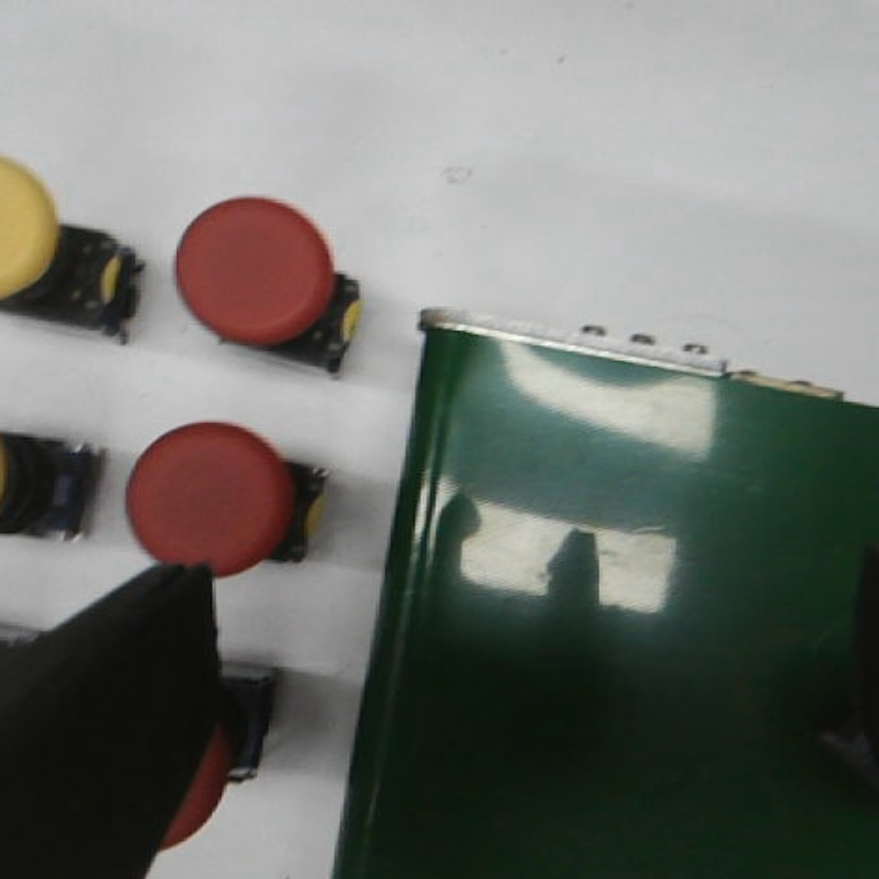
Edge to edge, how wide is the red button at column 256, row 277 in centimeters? Roughly 3.8 centimeters
